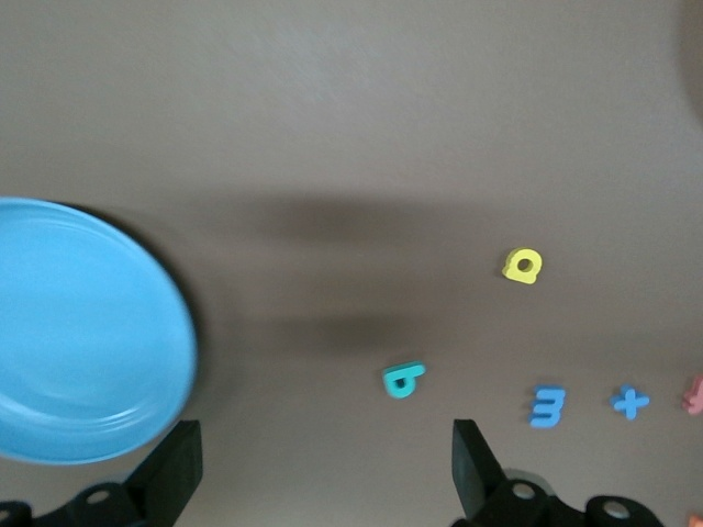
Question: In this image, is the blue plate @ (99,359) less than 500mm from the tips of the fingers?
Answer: yes

